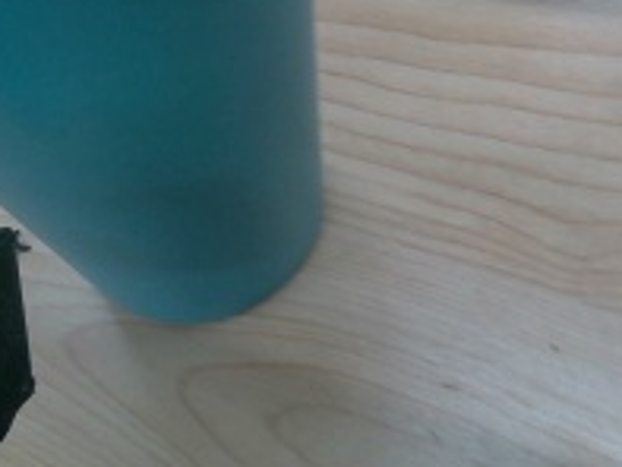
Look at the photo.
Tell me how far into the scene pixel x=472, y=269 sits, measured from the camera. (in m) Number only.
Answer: 0.150
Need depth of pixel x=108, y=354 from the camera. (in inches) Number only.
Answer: 6.0
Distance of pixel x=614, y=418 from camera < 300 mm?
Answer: Yep.
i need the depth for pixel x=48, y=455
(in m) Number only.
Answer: 0.142
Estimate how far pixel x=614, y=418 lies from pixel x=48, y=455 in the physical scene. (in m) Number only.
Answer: 0.112
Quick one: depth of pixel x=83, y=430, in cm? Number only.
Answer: 14.4
